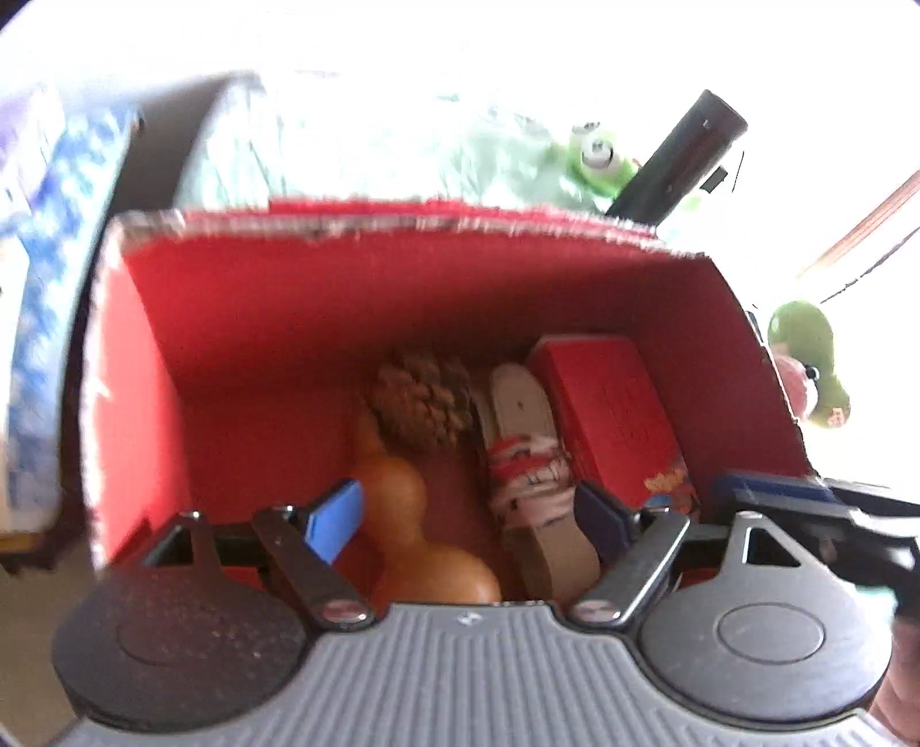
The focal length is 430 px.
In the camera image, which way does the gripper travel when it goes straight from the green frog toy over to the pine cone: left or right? Left.
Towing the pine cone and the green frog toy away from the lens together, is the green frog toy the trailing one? No.
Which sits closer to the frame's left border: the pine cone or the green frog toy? The pine cone.
